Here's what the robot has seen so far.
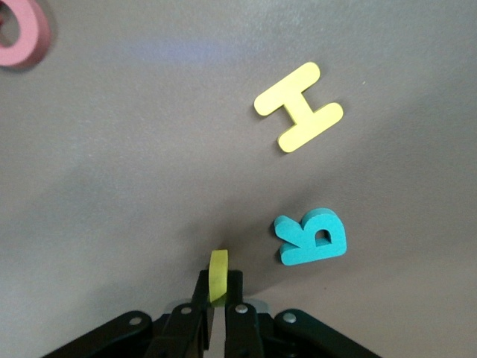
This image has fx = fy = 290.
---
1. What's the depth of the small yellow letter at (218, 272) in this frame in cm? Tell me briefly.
Somewhere near 13.8 centimeters.
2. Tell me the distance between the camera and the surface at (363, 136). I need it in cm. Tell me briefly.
About 14.0 centimeters.
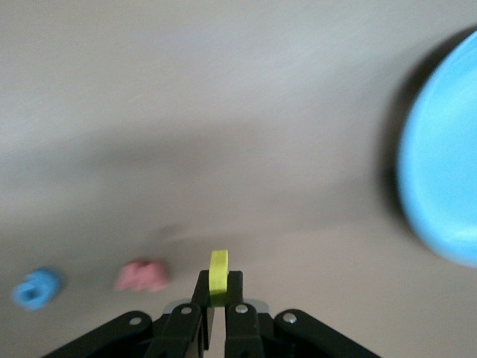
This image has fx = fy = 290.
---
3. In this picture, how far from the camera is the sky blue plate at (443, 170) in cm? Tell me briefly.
I'd say 23.3 centimeters.
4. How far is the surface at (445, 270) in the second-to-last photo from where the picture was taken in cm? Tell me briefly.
Close to 16.2 centimeters.
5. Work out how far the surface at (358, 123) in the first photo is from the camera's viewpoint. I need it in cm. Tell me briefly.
13.9 centimeters from the camera.
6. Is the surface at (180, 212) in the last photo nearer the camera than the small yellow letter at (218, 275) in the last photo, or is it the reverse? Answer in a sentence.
The small yellow letter at (218, 275) in the last photo is nearer.
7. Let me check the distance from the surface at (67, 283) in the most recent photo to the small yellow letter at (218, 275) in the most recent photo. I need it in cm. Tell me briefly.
I'd say 17.5 centimeters.
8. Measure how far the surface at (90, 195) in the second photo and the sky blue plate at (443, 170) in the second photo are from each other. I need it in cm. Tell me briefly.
Close to 28.4 centimeters.
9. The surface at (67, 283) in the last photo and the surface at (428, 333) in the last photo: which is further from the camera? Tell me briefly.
I think the surface at (428, 333) in the last photo.
